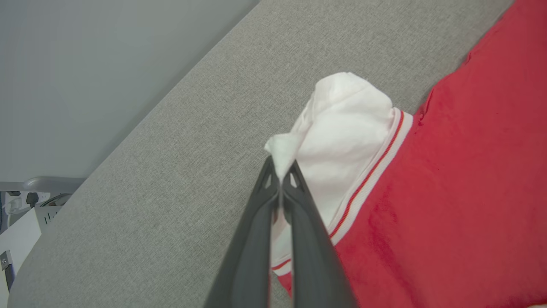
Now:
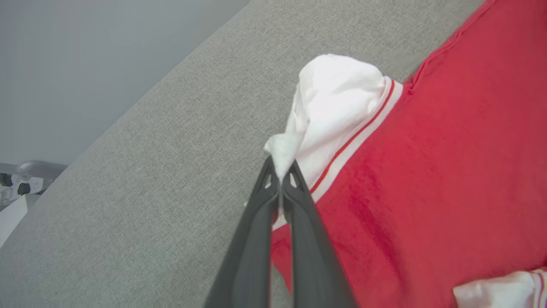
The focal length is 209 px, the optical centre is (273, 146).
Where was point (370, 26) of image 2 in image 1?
[385, 43]
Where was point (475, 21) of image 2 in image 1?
[497, 36]
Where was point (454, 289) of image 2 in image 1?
out of view
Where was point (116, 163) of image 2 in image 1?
[125, 193]
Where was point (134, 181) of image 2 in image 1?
[145, 214]
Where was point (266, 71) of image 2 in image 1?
[275, 94]
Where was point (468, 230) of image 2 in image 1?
[487, 263]
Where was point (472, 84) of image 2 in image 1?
[494, 109]
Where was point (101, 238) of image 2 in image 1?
[117, 272]
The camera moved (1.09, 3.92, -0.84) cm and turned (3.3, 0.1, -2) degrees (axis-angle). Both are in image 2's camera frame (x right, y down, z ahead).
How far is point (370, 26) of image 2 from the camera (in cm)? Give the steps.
Match in image 1: (385, 43)
Lens distortion: small
Corrected for the turn = (385, 43) rotated by (-3.3, -0.1, 2) degrees = (385, 61)
Disparity in y = 61 - 26 = 35 px
Pixels from centre = 61 - 146 = -85 px
Depth = (focal length * move down - pixels from centre * move ahead) / disparity = (209 * 3.92 - (-85) * (-0.84)) / 35 = (819.28 - 71.4) / 35 = 747.88 / 35 = 21.4 cm
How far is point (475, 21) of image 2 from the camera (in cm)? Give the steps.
Match in image 1: (497, 36)
Lens distortion: too large to triangulate
Depth ≈ 19.2 cm
